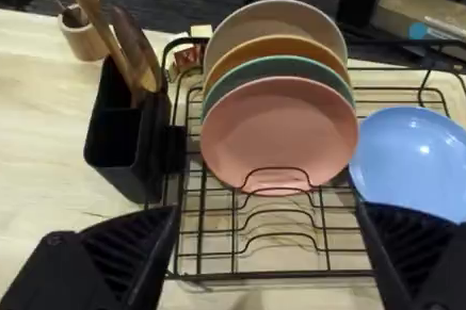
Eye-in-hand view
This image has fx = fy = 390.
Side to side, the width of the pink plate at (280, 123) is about 172 millimetres.
